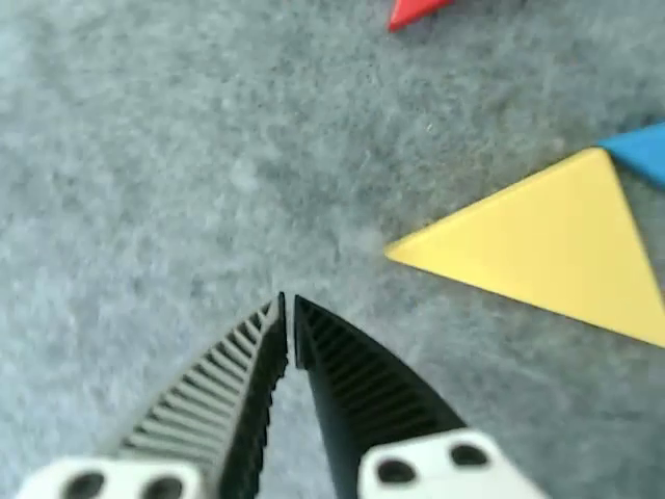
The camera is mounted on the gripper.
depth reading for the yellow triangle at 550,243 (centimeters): 13.4
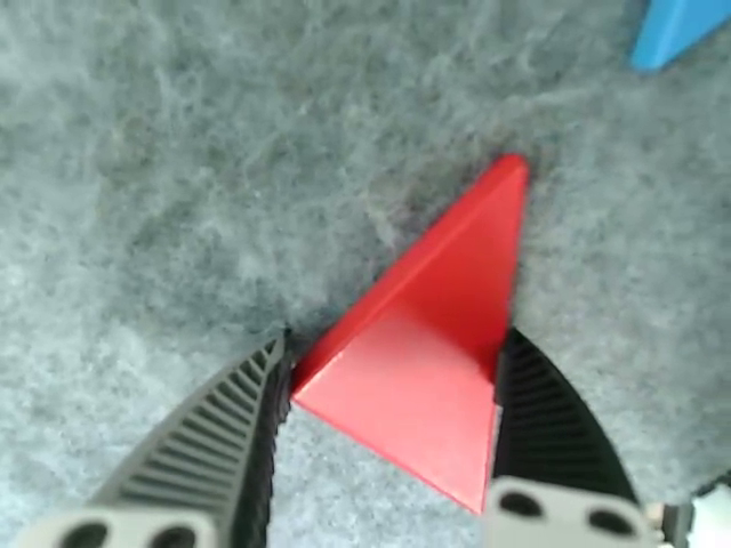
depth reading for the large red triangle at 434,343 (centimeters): 10.4
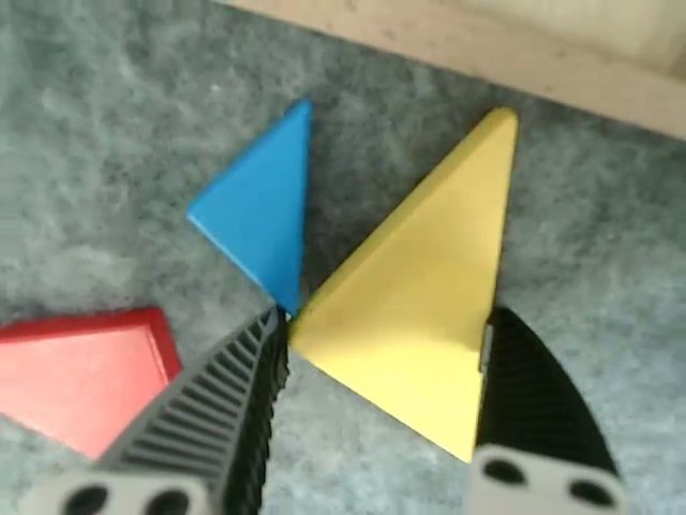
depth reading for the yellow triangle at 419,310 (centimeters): 11.0
